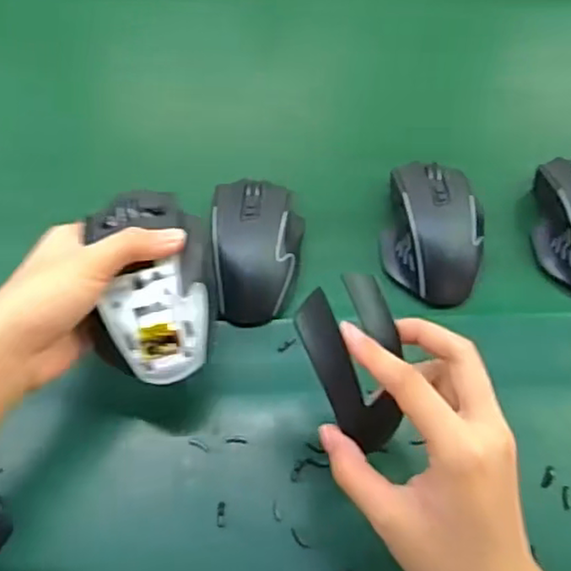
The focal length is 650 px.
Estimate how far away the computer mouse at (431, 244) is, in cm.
48.5
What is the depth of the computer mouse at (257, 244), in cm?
46.9
